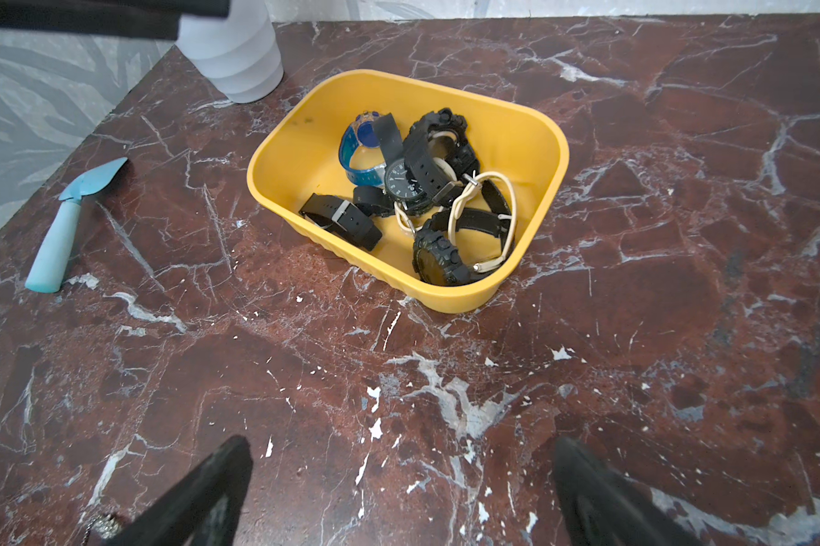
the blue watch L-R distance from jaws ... left 45 mm
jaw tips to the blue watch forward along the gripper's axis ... 290 mm
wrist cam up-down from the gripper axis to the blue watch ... up 66 mm
